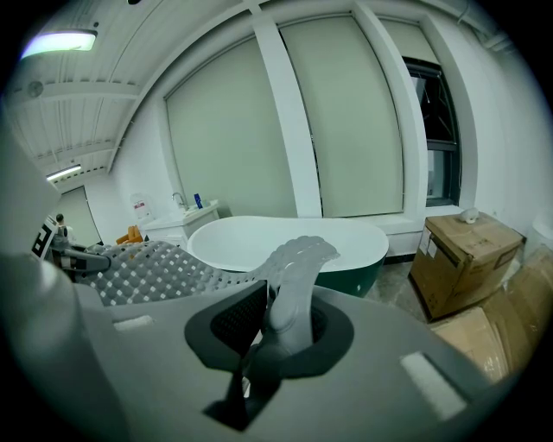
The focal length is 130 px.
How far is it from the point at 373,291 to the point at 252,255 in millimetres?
1013

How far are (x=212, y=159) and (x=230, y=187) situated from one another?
1.252ft

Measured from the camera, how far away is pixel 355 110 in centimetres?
75.7

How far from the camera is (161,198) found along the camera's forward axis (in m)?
1.578

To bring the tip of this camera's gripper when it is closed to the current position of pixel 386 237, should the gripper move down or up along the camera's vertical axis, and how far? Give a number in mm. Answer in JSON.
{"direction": "down", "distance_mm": 53}

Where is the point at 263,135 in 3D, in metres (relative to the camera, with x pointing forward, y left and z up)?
(1.069, 0.111, 0.760)

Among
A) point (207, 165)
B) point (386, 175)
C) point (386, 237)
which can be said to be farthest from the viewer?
point (207, 165)

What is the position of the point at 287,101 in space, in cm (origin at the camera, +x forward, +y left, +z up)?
(77.0, -8.8, 86.2)

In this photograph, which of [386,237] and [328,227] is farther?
[328,227]

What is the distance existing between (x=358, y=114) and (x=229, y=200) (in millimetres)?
1473

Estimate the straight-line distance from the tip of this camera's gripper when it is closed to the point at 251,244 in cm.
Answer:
104.3

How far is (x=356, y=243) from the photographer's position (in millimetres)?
807

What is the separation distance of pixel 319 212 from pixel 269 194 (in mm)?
514

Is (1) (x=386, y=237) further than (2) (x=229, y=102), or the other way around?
(2) (x=229, y=102)

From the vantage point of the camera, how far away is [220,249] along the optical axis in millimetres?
989

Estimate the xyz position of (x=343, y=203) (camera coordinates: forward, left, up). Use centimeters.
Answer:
(106.6, -59.6, 13.3)

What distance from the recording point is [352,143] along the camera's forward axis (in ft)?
2.843

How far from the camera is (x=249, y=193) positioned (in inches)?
51.81

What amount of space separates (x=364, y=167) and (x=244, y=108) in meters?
1.203

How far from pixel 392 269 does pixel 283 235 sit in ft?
3.344

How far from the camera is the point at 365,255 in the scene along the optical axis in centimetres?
71.8

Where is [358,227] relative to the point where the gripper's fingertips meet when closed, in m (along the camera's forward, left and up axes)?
(0.711, -0.580, -0.009)

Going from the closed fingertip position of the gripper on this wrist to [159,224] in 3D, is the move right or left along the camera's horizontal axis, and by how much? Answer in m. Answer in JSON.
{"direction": "left", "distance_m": 1.086}

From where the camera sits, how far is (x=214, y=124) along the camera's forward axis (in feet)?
3.756

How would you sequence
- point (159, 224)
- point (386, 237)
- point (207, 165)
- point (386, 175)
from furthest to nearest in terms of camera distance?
point (207, 165)
point (159, 224)
point (386, 175)
point (386, 237)

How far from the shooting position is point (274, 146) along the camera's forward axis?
1080mm
